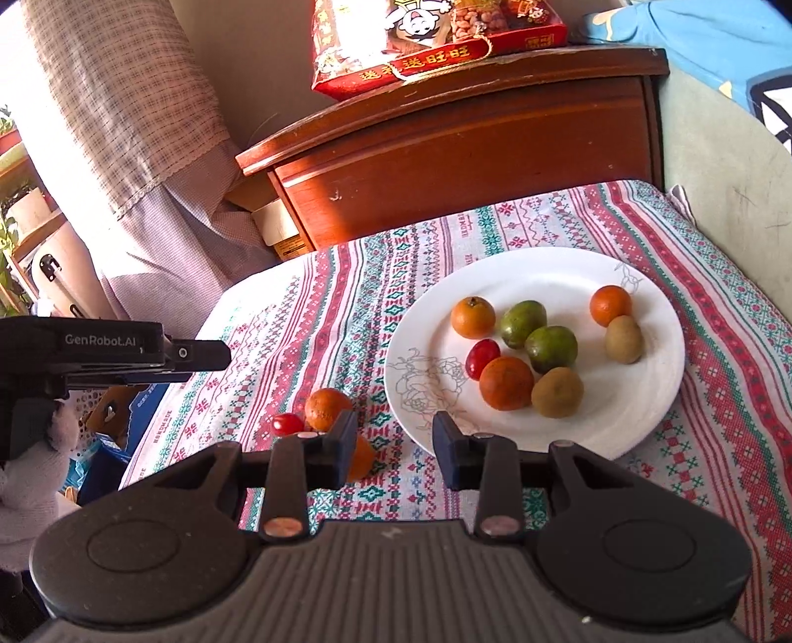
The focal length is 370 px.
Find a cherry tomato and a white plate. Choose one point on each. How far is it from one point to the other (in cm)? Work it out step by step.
Cherry tomato: pixel (485, 351), depth ≈ 22.0 cm
White plate: pixel (625, 400), depth ≈ 17.0 cm
Difference in the image plane ≈ 7.5 cm
Depth difference = 22.0 − 17.0 = 5.0 cm
Total distance = √(difference in the image plane² + depth difference²) = √(7.5² + 5.0²) = 9.0 cm
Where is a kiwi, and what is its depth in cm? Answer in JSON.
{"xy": [557, 396], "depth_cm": 17.3}
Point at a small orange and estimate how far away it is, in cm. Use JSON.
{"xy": [612, 302], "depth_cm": 20.0}
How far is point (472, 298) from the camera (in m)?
0.244
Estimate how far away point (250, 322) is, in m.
0.400
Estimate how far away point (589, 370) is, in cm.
19.7
